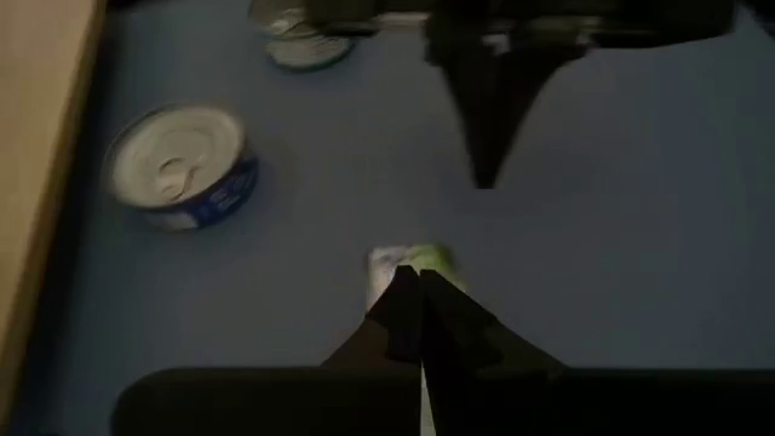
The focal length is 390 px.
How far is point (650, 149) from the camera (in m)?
0.263
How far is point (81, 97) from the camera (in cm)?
26.7
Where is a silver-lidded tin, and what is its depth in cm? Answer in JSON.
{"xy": [182, 162], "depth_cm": 23.8}
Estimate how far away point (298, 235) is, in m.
0.243
